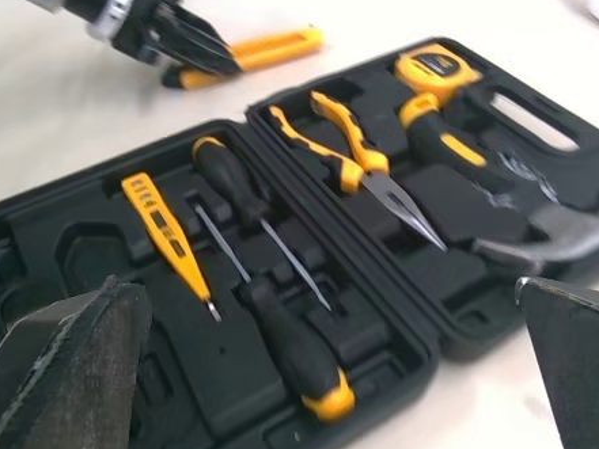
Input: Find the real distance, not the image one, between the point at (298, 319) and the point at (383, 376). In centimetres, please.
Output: 5 centimetres
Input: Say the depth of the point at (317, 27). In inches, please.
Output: 20 inches
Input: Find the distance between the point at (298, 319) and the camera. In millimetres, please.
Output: 268 millimetres
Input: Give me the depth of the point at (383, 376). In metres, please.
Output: 0.25 metres
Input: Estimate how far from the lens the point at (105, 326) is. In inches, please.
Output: 3 inches
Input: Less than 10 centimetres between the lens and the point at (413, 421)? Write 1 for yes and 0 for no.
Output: 0
